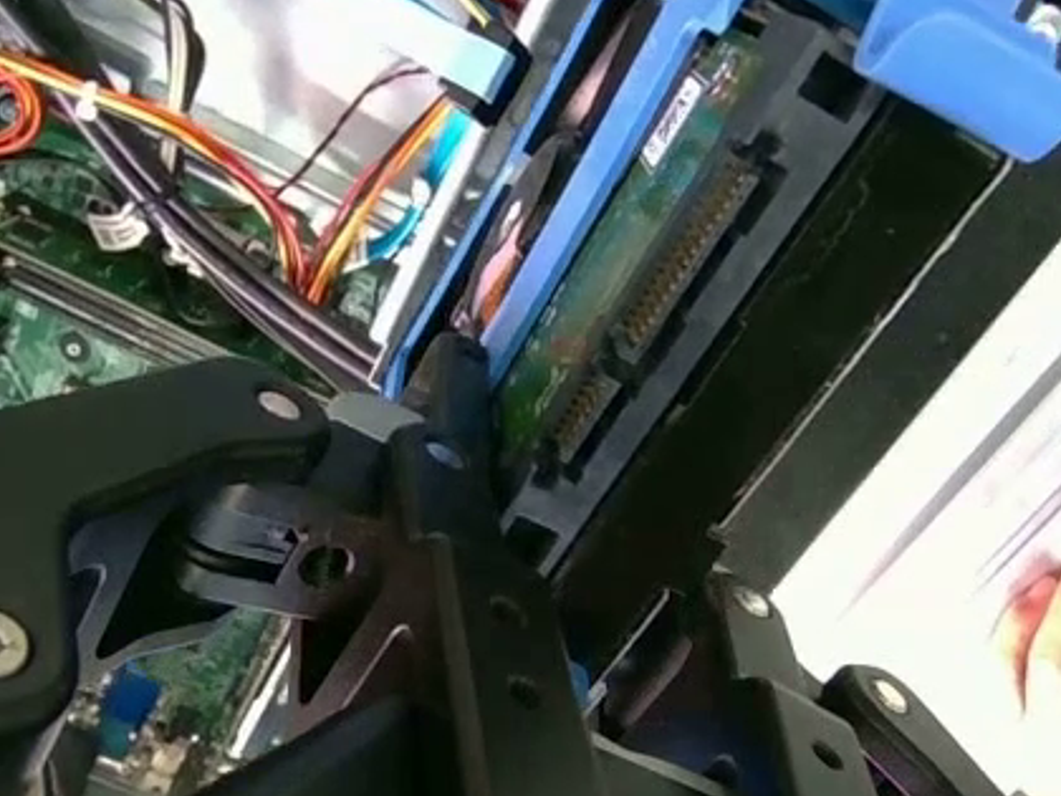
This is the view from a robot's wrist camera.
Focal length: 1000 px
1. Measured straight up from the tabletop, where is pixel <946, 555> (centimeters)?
0.0 cm
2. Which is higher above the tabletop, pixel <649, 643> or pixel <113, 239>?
pixel <649, 643>
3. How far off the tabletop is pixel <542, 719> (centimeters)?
29.8 cm
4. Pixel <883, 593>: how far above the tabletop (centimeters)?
0.0 cm
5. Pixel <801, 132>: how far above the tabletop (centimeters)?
25.2 cm
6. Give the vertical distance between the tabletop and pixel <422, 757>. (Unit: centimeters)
30.1 cm
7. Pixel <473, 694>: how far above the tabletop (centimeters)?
29.9 cm
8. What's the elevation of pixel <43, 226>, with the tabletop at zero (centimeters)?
2.9 cm
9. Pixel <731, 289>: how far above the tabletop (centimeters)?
25.3 cm
